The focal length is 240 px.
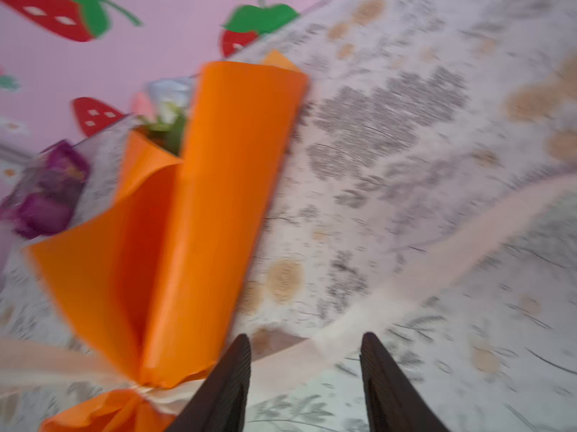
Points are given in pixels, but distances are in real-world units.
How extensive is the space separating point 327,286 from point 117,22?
49.2cm

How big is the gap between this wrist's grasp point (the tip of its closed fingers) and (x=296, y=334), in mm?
125

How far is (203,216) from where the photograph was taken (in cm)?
20.2

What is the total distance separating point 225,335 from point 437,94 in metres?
0.28

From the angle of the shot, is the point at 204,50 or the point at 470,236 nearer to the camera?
the point at 470,236

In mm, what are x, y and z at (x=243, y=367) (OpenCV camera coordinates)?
(-15, 49, 87)

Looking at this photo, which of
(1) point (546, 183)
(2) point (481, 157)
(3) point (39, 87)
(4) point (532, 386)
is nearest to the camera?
(4) point (532, 386)

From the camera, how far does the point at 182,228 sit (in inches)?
7.82

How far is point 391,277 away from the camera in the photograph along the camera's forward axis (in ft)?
0.61

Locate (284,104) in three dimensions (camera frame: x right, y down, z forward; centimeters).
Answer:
(-0.3, -10.5, 24.1)

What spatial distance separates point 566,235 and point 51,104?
0.83 metres

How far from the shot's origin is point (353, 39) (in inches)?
10.87

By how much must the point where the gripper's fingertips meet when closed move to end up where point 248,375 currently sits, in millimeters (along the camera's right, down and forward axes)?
(-21, 7, -2)

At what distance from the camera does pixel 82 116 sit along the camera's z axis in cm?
57.9

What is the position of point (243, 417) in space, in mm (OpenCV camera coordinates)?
(-15, 67, 89)

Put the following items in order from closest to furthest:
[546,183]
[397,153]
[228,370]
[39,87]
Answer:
[228,370], [546,183], [397,153], [39,87]

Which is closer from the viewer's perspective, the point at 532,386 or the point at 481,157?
the point at 532,386

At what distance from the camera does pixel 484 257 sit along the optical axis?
15.9cm

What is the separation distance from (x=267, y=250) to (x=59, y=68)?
541 mm

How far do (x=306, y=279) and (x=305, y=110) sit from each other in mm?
180

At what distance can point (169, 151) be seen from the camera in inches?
10.54

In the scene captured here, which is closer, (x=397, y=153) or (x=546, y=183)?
(x=546, y=183)

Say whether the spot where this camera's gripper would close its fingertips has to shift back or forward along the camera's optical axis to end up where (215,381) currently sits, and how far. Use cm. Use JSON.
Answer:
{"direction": "back", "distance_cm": 2.3}

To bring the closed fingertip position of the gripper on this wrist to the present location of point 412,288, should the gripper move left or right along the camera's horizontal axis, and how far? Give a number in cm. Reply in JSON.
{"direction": "right", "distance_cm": 8.7}

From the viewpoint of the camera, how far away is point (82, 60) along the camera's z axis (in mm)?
457

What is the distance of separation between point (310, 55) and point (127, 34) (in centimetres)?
32.3

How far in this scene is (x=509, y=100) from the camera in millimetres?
177
